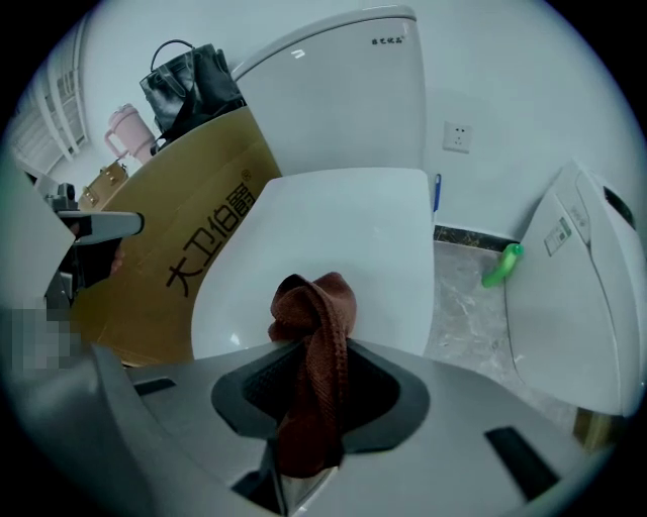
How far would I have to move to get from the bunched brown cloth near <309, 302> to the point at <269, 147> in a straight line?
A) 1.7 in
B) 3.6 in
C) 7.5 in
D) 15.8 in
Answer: D)
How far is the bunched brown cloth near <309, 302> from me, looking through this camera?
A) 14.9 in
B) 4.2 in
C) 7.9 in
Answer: B)
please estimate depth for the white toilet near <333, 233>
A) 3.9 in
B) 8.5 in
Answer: B)
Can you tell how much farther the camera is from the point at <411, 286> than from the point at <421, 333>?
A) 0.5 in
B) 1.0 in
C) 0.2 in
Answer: B)
